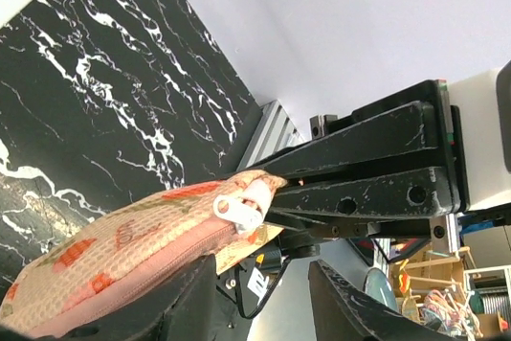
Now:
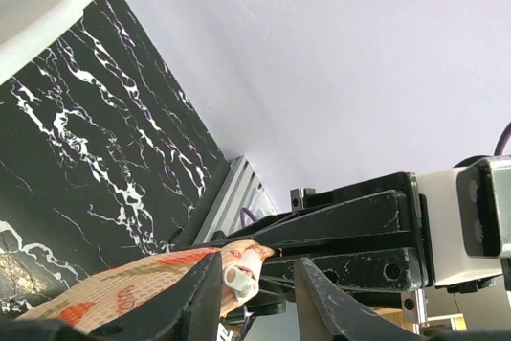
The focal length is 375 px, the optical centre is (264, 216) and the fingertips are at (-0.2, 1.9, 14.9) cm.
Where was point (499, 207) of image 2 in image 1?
out of view
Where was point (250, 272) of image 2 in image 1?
[255, 203]
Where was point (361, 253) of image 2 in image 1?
[381, 177]
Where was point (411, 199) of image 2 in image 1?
[440, 111]
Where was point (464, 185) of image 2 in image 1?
[505, 85]
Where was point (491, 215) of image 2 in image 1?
out of view
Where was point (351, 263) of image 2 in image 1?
[371, 189]
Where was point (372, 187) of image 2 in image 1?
[395, 102]
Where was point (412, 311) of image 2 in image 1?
[443, 239]
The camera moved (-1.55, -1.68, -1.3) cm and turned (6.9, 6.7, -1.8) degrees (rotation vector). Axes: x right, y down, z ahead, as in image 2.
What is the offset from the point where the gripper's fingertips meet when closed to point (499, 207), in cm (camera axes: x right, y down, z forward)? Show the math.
Same point in image 1: out of view, so can't triangulate
Depth ≈ 14.8 cm
Right of the camera = (x − centre x) × depth / focal length = (499 − 264) × 14.8 / 375 = 9.3 cm
Down from the camera = (y − centre y) × depth / focal length = (207 − 216) × 14.8 / 375 = -0.4 cm
From the fingertips = (right, down, depth) − fingertips = (9.3, -0.4, 14.8) − (-0.2, 1.9, 14.9) = (9.5, -2.3, -0.1) cm
Between the fingers? no
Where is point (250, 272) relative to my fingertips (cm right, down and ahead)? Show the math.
Same point in image 1: (255, 203)
Lens distortion: small
With the camera's turn undone = (255, 203) rotated by (-6.9, -6.7, 1.8) degrees = (210, 247)
Disparity in x = 210 − 250 = -40 px
Pixels from centre = 210 − 264 = -54 px
Depth = (focal length × move right − pixels from centre × move ahead) / disparity = (375 × (-1.55) − (-54) × (-1.3)) / (-40) = (-581.25 − 70.2) / (-40) = -651.45 / (-40) = 16.3 cm
Right of the camera = (x − centre x) × depth / focal length = (250 − 264) × 16.3 / 375 = -0.6 cm
Down from the camera = (y − centre y) × depth / focal length = (272 − 216) × 16.3 / 375 = 2.4 cm
From the fingertips = (right, down, depth) − fingertips = (-0.6, 2.4, 16.3) − (-0.2, 1.9, 14.9) = (-0.4, 0.5, 1.4) cm
Between the fingers? maybe
